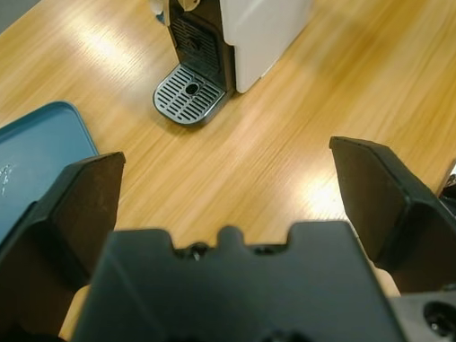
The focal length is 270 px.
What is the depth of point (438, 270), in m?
0.069
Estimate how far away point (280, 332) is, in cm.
4.1
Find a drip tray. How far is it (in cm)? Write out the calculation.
Pixel: (187, 98)
Edge pixels: (161, 82), (213, 115)
Apparent span = sqrt((213 - 161)^2 + (115 - 82)^2) = 62 px
True span: about 8.7 cm
Distance = focal length * true span / apparent span = 270 * 8.7 / 62 = 37.9 cm
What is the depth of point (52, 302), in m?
0.076
